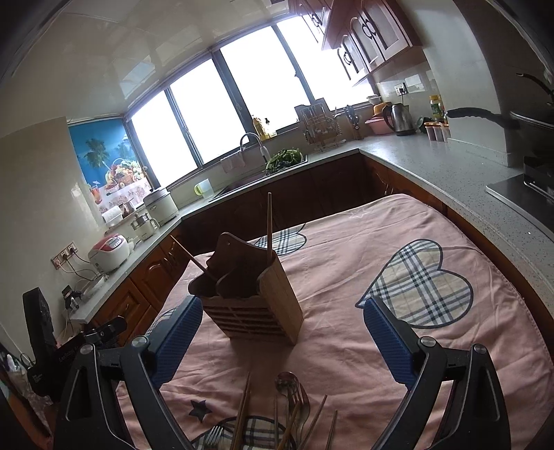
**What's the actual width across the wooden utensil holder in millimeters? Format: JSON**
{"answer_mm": 186}

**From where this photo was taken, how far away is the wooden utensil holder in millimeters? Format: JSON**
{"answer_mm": 278}

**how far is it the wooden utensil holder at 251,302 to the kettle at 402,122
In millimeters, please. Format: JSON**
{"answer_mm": 1427}

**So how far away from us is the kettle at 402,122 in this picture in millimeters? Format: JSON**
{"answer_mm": 1078}

